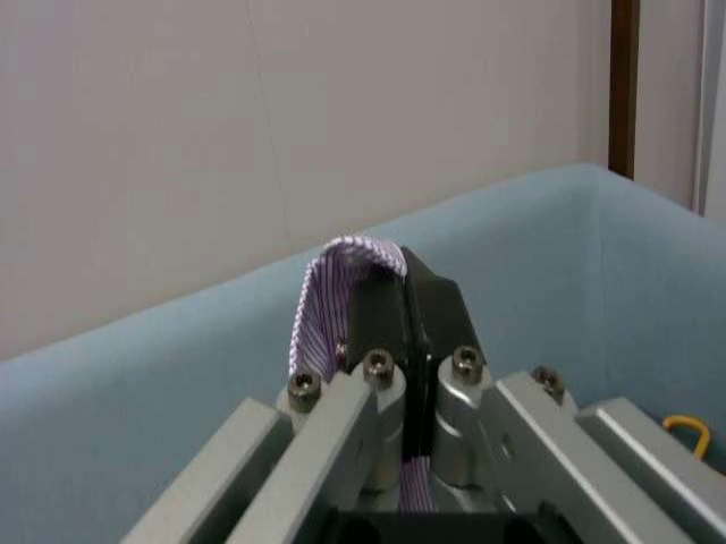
### closer to camera: point (515, 50) or point (52, 186)? Tell me briefly.
I'd say point (52, 186).

### I need to know which of point (403, 164) and point (560, 103) is farther from the camera. Tell me briefly.
Point (560, 103).

### Is point (69, 172) nearer the camera than point (517, 235) is? Return a boolean.
true

### From the camera, how far is point (723, 65)? Tell me briefly.
About 92.2 centimetres from the camera.

### What's the straight distance from point (517, 235) over to point (560, 103)? Tell me briefly.
The distance is about 30.4 centimetres.

### Estimate, in the real 3D scene, the distance from point (515, 50) to point (723, 65). Tell me briefly.
Estimated: 64.5 centimetres.

